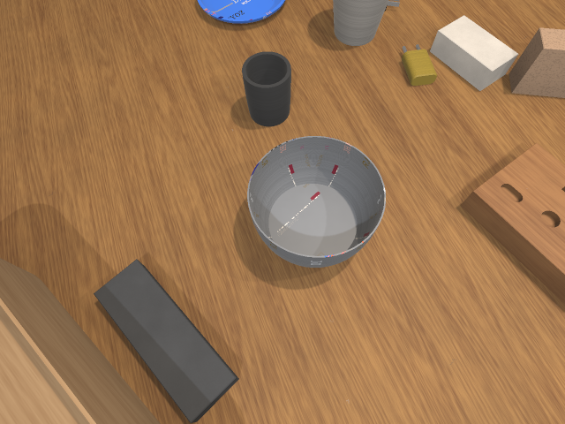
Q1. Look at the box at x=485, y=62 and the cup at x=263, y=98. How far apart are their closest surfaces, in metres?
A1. 0.217

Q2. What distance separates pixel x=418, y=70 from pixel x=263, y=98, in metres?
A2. 0.214

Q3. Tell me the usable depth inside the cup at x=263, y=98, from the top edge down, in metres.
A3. 0.064

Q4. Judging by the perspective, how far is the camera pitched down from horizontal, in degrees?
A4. 64

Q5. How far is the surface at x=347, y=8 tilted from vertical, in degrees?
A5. 8

